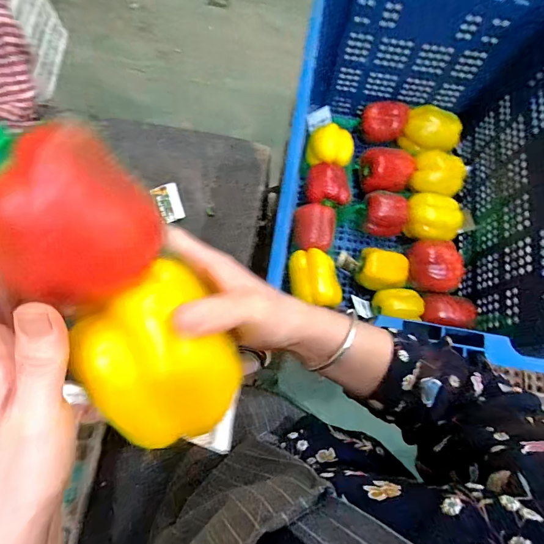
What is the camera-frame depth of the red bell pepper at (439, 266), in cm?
65.8
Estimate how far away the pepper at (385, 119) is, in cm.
73.9
